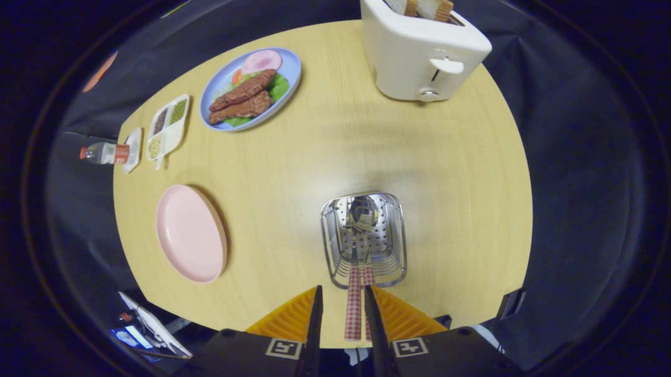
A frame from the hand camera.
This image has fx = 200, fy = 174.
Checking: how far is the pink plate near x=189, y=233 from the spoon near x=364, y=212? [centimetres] The distance is about 34.0 cm.
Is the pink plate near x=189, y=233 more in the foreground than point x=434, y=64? no
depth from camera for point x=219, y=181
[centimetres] Estimated at 31.1 cm.
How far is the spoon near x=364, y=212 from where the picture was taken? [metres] 0.260 m, roughly.
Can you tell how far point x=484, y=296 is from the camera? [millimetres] The camera is 249 mm from point x=484, y=296.
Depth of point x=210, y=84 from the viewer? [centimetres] 29.1 cm from the camera.
